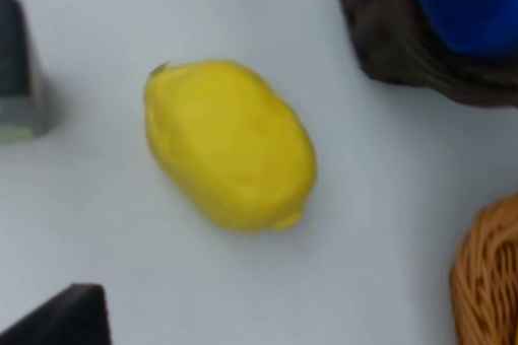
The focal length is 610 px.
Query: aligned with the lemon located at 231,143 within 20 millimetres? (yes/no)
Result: no
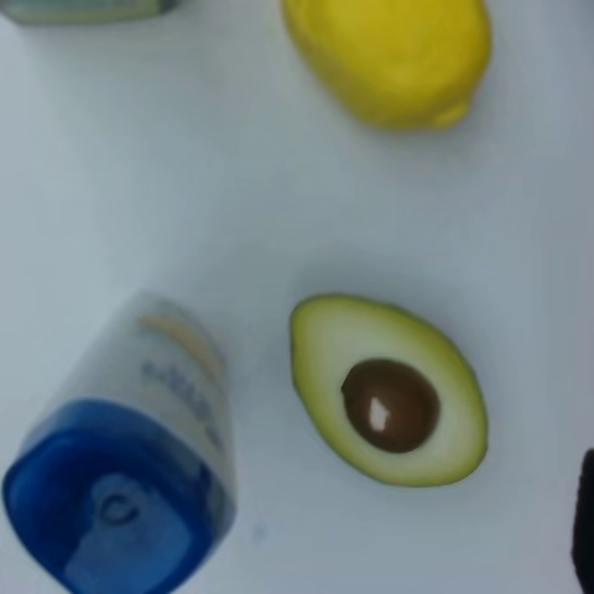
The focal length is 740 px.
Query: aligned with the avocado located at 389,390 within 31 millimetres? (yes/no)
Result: no
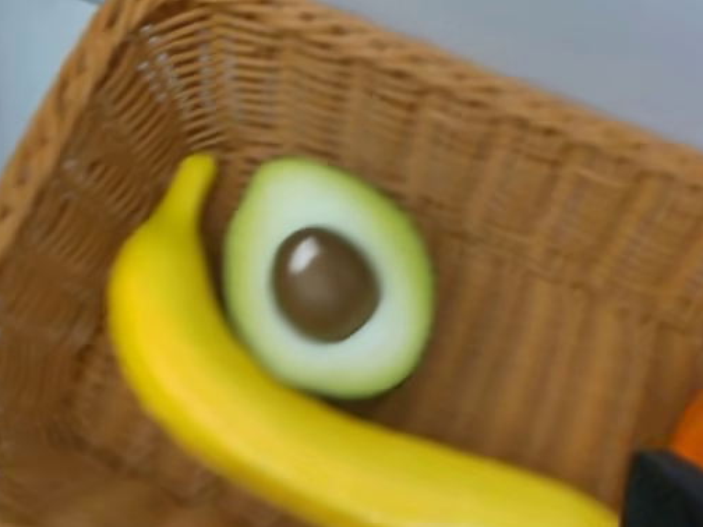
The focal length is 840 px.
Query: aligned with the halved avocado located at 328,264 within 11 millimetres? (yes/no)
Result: no
